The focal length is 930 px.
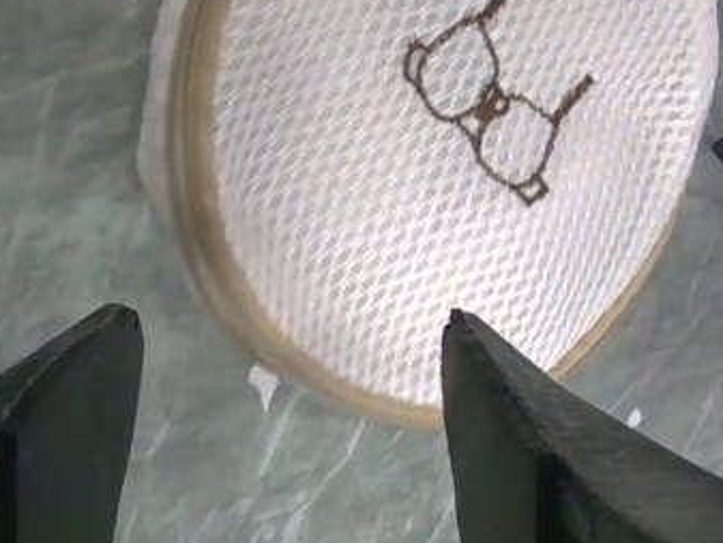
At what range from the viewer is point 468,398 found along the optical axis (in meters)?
0.119

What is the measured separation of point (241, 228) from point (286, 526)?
0.117 meters

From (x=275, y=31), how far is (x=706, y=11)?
12.7cm

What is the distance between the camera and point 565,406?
4.09 inches

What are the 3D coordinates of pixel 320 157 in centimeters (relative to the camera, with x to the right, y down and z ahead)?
(-0.9, -2.5, 20.4)

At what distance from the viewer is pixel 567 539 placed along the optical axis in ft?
0.242

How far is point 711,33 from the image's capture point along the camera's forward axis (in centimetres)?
25.1

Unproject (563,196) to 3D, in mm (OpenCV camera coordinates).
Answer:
(53, -20, 244)

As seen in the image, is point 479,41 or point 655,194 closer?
point 479,41

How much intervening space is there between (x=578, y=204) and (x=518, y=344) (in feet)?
0.132

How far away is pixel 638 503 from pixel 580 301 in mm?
187

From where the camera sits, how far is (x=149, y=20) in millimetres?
202

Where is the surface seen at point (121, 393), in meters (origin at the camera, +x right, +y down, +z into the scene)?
(-0.035, 0.018, 0.134)

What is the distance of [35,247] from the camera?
20.3 cm

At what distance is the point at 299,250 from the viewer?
0.206 metres

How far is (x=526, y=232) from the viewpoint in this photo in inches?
9.44

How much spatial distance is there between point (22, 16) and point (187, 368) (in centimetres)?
9.7

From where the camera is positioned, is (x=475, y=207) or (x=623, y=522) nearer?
(x=623, y=522)

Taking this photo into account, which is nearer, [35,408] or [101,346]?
[35,408]

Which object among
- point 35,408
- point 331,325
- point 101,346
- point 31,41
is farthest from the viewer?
point 331,325

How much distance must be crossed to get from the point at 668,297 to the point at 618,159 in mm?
121

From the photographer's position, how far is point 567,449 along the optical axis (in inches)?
3.56

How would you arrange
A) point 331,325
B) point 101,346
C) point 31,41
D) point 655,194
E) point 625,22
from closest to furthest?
point 101,346, point 31,41, point 331,325, point 625,22, point 655,194
